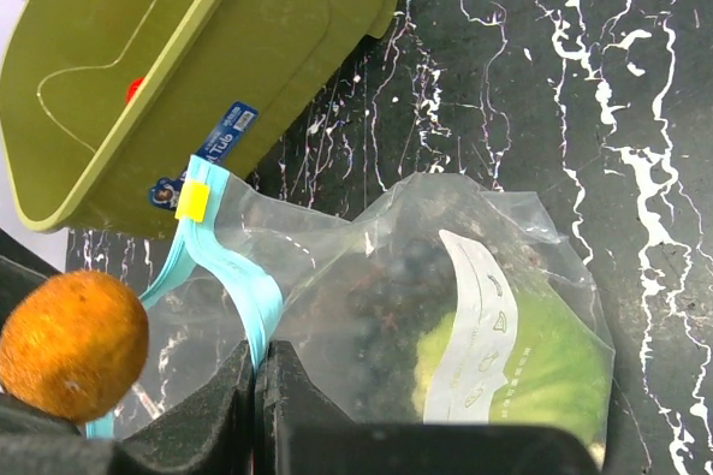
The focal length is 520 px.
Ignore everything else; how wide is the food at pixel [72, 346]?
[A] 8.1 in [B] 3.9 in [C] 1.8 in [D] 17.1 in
[C] 1.8 in
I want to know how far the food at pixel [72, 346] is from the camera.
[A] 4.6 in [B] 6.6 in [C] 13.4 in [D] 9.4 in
[B] 6.6 in
